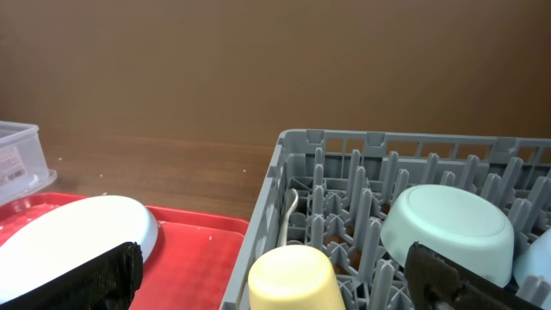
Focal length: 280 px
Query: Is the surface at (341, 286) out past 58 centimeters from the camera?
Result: nope
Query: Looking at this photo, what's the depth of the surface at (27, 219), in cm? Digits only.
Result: 41
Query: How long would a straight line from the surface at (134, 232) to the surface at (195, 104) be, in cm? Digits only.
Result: 38
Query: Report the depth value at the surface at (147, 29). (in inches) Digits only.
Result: 24
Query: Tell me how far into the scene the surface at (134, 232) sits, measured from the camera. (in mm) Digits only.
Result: 338
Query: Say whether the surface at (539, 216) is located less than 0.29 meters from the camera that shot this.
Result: nope
